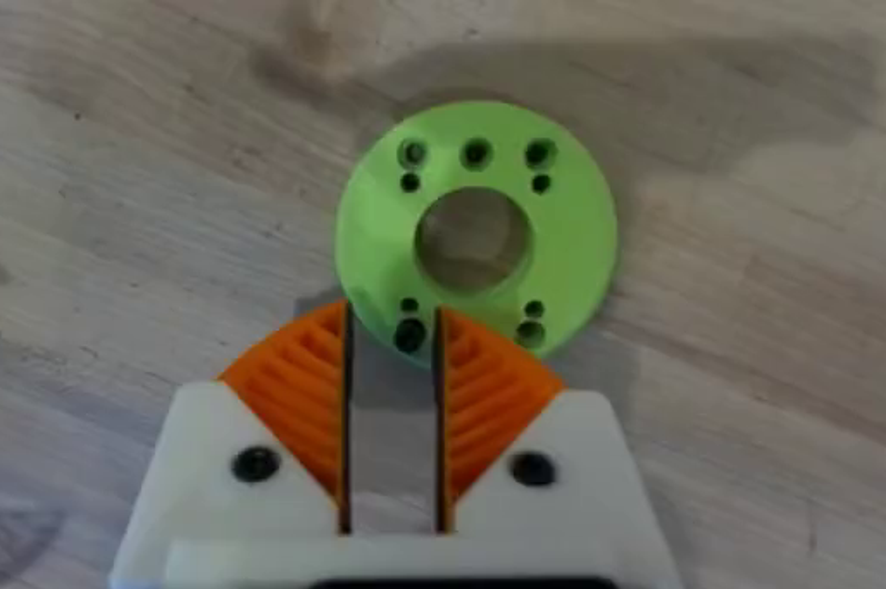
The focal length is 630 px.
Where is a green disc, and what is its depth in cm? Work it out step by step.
Position in the image: (469, 145)
Endpoints: (336, 238), (615, 222)
Size in the image = sqrt((615 - 336)**2 + (238 - 222)**2) = 279 px
True size ~ 8.7 cm
Depth = focal length * true size / size in the image = 630 * 8.7 / 279 = 19.6 cm
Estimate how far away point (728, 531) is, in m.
0.23
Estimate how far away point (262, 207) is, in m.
0.22
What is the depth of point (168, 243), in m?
0.23
